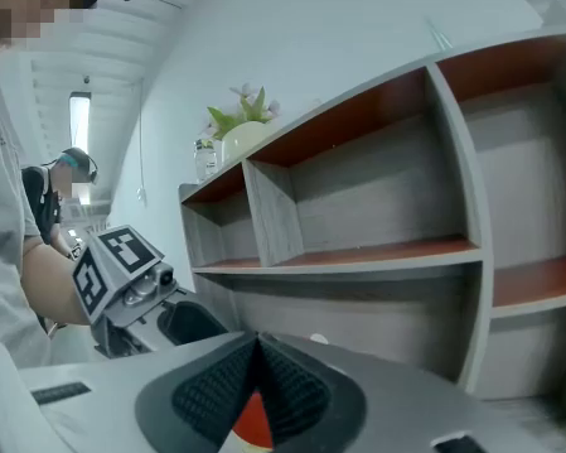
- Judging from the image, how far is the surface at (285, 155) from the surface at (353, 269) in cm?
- 24.8 centimetres
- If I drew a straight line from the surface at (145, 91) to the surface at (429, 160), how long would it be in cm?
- 201.8 centimetres
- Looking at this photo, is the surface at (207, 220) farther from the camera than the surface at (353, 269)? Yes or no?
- yes
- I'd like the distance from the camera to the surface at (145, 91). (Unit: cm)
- 122.0 centimetres
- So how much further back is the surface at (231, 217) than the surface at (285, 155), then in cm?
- 21.5 centimetres
